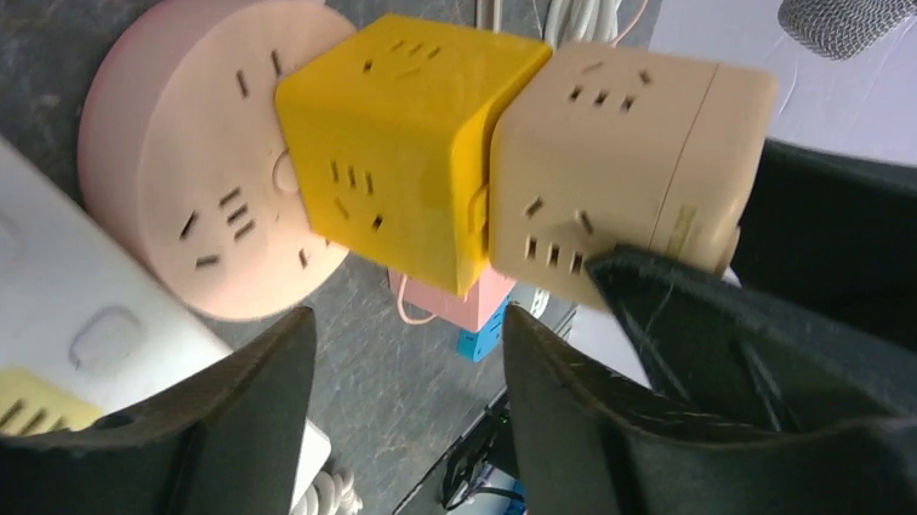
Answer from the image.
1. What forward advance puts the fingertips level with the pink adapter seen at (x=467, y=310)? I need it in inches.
Still 2.7 inches.
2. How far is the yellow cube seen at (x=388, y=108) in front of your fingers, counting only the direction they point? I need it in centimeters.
3.0 centimeters from the fingertips.
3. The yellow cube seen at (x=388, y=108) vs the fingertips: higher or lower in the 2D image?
The yellow cube seen at (x=388, y=108) is higher in the 2D image.
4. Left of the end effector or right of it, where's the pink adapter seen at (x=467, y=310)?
Right!
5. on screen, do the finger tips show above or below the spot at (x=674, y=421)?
The finger tips appear above the spot at (x=674, y=421) in the shot.
